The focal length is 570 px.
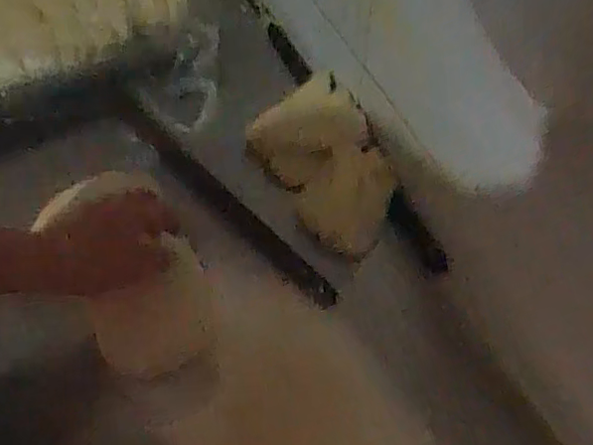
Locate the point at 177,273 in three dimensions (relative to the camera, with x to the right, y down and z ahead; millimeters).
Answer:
(-129, 55, 622)

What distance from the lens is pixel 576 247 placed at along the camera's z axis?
0.576 metres

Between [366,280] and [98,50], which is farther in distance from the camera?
[98,50]

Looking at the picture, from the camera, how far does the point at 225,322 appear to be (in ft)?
2.065

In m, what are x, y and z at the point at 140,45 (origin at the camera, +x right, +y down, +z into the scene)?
(-0.223, -0.254, 0.821)

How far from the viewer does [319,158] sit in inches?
27.16

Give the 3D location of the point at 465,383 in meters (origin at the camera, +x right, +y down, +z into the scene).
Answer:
(0.168, 0.160, 0.569)

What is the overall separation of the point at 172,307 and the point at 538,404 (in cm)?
37.6

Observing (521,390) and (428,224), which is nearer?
(521,390)

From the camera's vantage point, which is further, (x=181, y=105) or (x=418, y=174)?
(x=181, y=105)

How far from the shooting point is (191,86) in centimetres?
76.2

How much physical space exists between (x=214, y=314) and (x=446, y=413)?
26.1cm

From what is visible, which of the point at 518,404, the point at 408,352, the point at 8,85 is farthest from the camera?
the point at 8,85

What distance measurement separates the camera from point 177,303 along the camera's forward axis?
2.021ft

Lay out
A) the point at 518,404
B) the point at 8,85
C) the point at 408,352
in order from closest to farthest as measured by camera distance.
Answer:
1. the point at 518,404
2. the point at 408,352
3. the point at 8,85

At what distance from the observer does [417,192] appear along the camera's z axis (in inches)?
25.94

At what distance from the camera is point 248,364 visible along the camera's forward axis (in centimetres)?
60.7

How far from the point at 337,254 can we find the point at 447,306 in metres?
0.139

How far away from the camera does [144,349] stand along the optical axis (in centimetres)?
60.0

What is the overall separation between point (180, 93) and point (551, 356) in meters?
0.542

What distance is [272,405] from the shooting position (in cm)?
59.2

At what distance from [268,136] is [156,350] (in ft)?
0.923

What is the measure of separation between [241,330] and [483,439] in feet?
0.871
